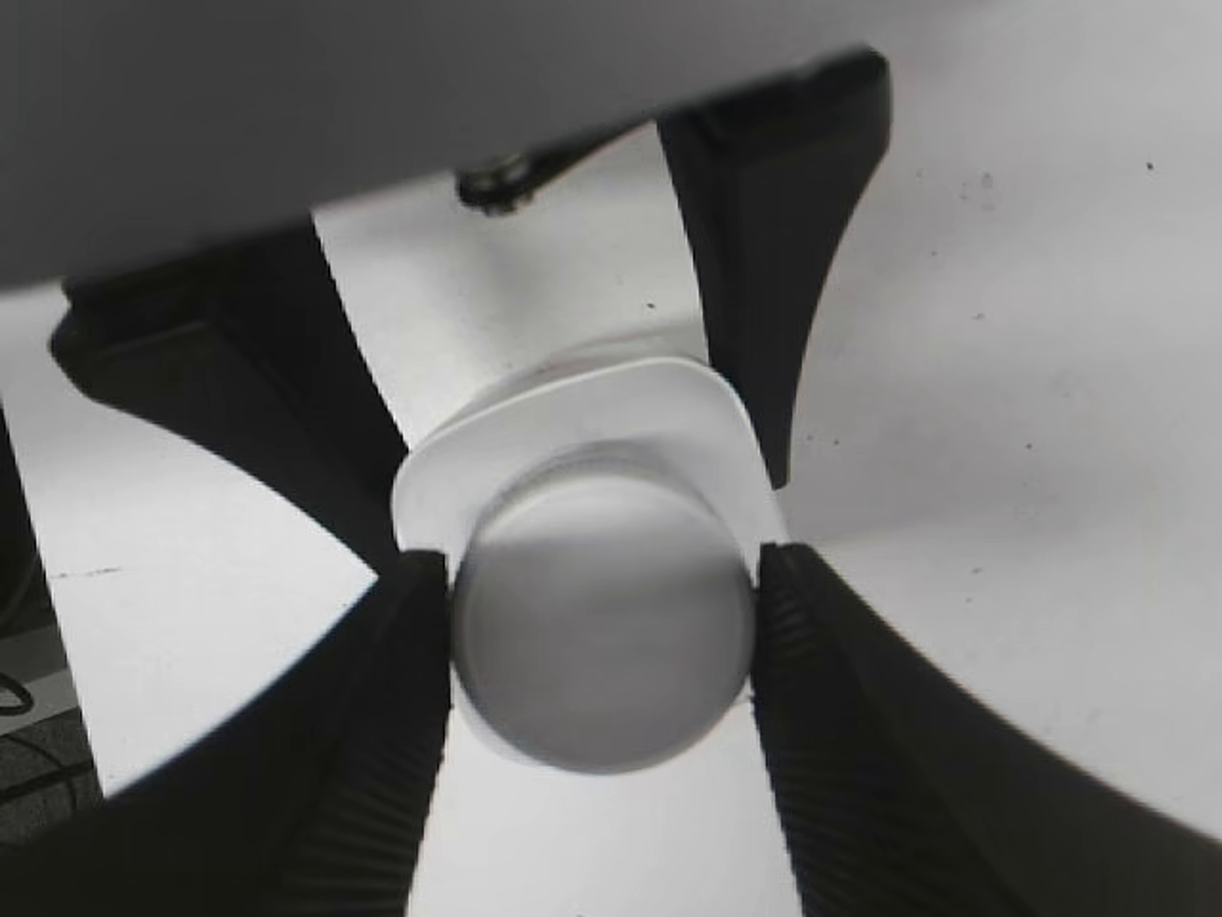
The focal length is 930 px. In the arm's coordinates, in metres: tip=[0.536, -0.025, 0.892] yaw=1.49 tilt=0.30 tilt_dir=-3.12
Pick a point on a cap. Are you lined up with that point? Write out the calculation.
Cap: at (598, 650)
Spot straight below the gripper: (606, 620)
Offset right in the image ≈ -0.001 m
Offset up in the image ≈ -0.003 m
Image right, in the arm's axes = (cos(yaw), sin(yaw)) = (cos(1.49), sin(1.49)) = (0.081, 0.997)
Image up, in the arm's axes = (-sin(yaw), cos(yaw)) = (-0.997, 0.081)
Move = offset right · image right + offset up · image up = -0.001 · (0.081, 0.997) + (-0.003) · (-0.997, 0.081) = (0.003, -0.001) m
New position = tip + move = (0.536, -0.025) + (0.003, -0.001) = (0.539, -0.026) m
Length of the move = √(0.003² + (-0.001)²) = 0.003 m
Lined up (within 0.02 m)? 0.003 < 0.02, so yes
